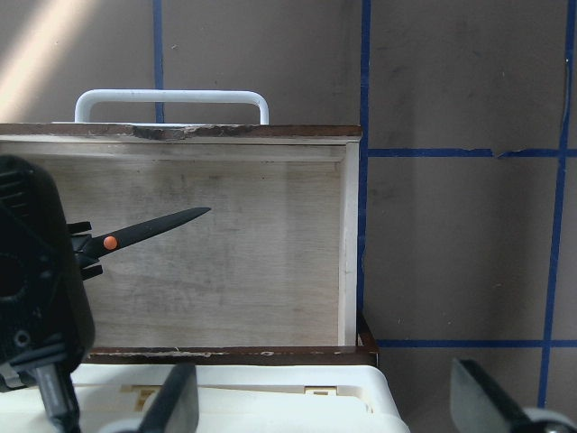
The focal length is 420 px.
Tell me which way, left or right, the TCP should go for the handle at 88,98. Easy: left.
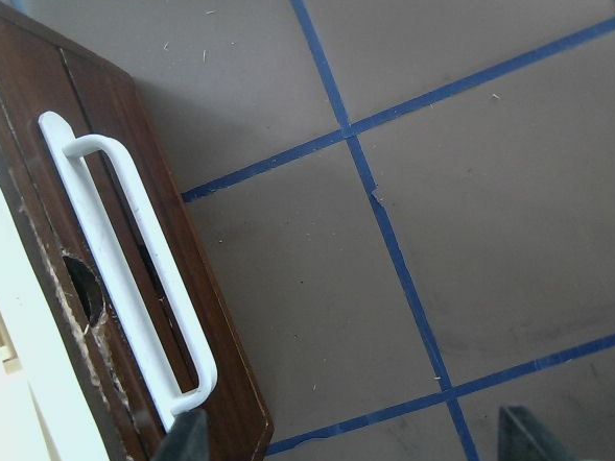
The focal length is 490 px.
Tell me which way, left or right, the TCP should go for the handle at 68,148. Easy: left.
